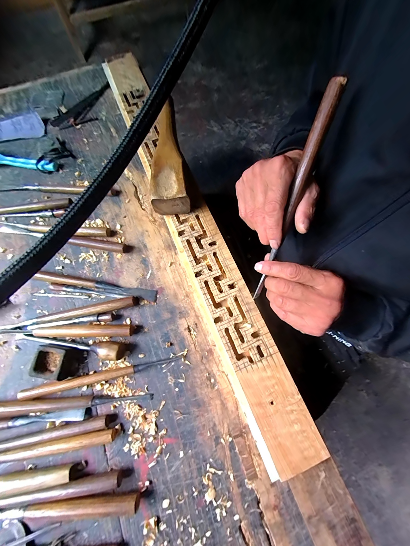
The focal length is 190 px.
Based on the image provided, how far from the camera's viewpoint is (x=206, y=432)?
0.284 meters

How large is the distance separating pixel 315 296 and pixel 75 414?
1.234 feet

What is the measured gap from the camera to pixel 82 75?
0.509 m

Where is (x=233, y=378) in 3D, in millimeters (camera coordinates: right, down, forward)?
(41, 151, 279)

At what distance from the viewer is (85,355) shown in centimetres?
31.9

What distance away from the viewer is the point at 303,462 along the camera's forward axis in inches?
9.77

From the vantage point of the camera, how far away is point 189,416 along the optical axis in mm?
290

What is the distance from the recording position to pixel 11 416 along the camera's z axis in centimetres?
28.6

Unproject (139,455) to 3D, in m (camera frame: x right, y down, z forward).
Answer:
(-0.093, 0.262, 0.279)

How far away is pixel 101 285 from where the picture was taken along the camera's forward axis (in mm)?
339

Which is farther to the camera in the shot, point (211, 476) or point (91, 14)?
point (91, 14)

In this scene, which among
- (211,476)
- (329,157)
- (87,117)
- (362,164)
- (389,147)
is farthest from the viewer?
(87,117)

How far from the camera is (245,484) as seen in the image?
26.6 centimetres

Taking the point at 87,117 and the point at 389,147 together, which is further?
the point at 87,117

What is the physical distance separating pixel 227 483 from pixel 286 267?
0.306m

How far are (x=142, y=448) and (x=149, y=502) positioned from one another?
63 mm

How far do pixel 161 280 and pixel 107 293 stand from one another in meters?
0.097

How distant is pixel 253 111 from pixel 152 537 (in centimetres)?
164.2

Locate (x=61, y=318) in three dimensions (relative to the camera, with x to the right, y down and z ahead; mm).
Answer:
(-240, 76, 325)

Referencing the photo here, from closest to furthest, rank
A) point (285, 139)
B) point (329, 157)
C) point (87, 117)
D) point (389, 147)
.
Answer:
point (389, 147), point (329, 157), point (285, 139), point (87, 117)

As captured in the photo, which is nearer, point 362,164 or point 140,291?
point 362,164

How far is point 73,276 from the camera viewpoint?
1.156 ft

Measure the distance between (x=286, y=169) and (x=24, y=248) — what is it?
0.474m
